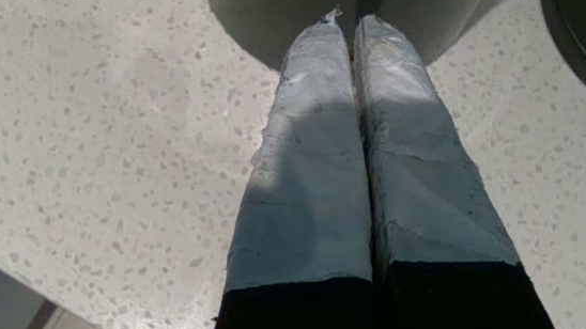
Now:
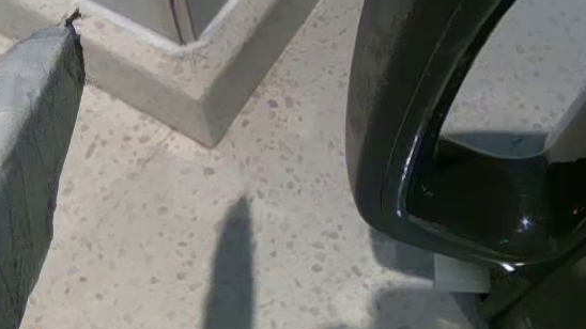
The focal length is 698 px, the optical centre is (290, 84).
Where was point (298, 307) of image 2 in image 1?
out of view
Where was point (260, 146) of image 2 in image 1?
out of view
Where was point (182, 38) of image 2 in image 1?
out of view
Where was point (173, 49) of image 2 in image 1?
out of view
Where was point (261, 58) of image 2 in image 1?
out of view
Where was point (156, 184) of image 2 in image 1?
out of view
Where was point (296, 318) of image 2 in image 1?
out of view
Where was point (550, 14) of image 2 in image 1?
out of view
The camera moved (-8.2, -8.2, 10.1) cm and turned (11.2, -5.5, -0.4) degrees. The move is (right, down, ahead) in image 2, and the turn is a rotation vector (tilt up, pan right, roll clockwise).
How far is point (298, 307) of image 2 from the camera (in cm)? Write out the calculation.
Same point in image 1: out of view, so can't triangulate
Depth ≈ 25.9 cm
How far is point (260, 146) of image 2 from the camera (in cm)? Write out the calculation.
Same point in image 1: out of view, so can't triangulate
Depth ≈ 29.5 cm
